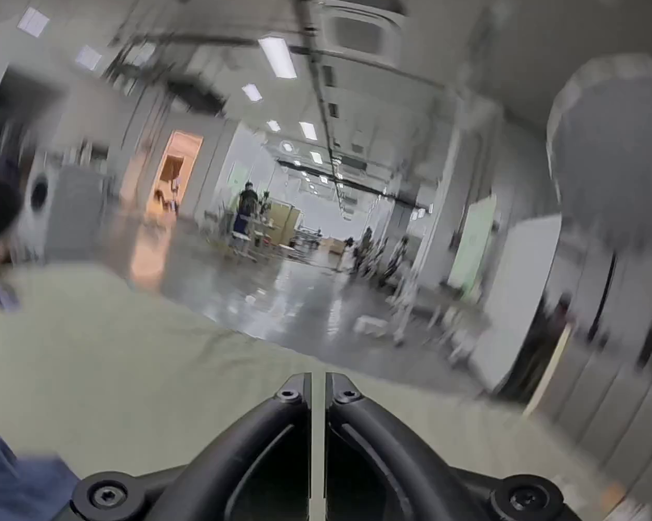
**Question:** What's the range from the camera to point (183, 375), in metres? Leave out the unit.
**Answer:** 0.59

**Question:** Point (386, 374) and point (316, 244): which is further from the camera?
**Answer:** point (316, 244)

**Question:** Tell me how far into the scene point (457, 193) sits, measured from the camera. In metres, please. Leave out the unit.
**Answer:** 4.19

